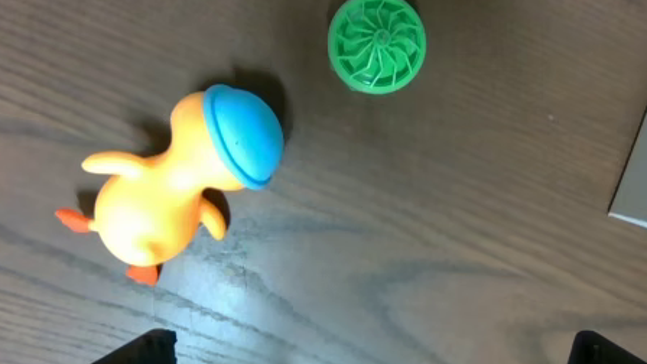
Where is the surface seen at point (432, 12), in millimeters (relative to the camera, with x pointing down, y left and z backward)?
(-97, -63, -265)

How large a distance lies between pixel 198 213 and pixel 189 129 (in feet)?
0.152

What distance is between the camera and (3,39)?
25.6 centimetres

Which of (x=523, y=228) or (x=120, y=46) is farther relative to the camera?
(x=523, y=228)

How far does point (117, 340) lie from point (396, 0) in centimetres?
24.2

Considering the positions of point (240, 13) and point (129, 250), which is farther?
point (240, 13)

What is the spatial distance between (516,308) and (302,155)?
0.166m

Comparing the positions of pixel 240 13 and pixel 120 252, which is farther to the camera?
pixel 240 13

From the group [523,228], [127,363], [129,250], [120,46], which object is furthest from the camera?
[523,228]

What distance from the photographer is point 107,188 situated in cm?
23.1

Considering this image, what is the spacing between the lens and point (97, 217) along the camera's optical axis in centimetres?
23.3

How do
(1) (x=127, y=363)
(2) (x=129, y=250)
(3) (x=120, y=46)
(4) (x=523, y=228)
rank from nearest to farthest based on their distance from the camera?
(1) (x=127, y=363)
(2) (x=129, y=250)
(3) (x=120, y=46)
(4) (x=523, y=228)

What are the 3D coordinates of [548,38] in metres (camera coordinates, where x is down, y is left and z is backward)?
(-0.086, -0.134, -0.270)

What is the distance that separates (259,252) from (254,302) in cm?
3.0

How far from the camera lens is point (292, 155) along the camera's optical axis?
270mm

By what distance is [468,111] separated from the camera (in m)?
0.273

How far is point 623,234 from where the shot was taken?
0.940ft

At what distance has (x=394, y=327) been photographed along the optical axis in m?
0.285

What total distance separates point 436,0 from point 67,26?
0.199m

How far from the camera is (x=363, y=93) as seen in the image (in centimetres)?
26.8

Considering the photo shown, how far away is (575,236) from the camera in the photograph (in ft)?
0.935

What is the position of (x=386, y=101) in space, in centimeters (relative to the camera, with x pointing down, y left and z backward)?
(-4.6, -3.7, -27.0)

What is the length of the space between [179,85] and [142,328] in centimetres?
13.9
